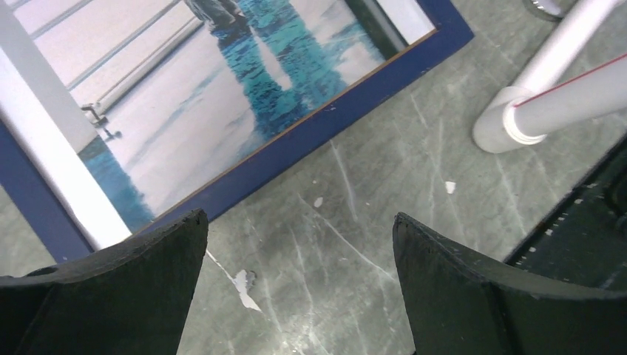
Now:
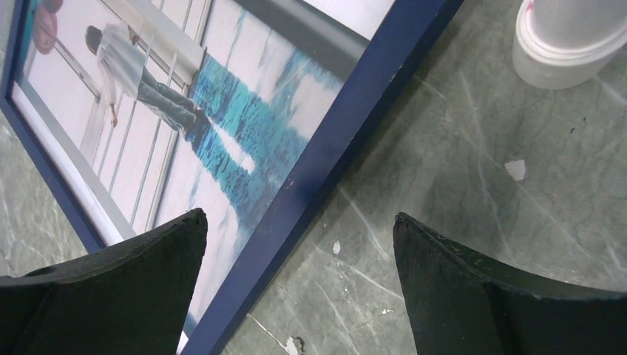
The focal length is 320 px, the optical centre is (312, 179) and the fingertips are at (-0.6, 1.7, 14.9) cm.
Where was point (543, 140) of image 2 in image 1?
[466, 175]
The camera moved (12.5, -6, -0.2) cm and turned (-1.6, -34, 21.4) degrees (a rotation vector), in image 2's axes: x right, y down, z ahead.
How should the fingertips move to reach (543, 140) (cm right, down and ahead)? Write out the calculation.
Same point in image 1: (466, 175)
Lens distortion: small
Corrected for the turn = (466, 175) rotated by (1.6, 34, -21.4) degrees = (823, 7)
Disparity in x = 823 - 543 = 280 px
Pixels from centre = 823 - 312 = 511 px
Depth = (focal length * move right - pixels from centre * move ahead) / disparity = (320 * 12.5 - 511 * (-0.2)) / 280 = (4000 - (-102.2)) / 280 = 4102.2 / 280 = 14.7 cm
Right of the camera: about 10.8 cm
Down from the camera: about -1.8 cm
From the fingertips = (right, down, depth) - fingertips = (10.8, -1.8, 14.7) - (-0.6, 1.7, 14.9) = (11.4, -3.5, -0.2) cm
Would closing now pinch that exact spot? no
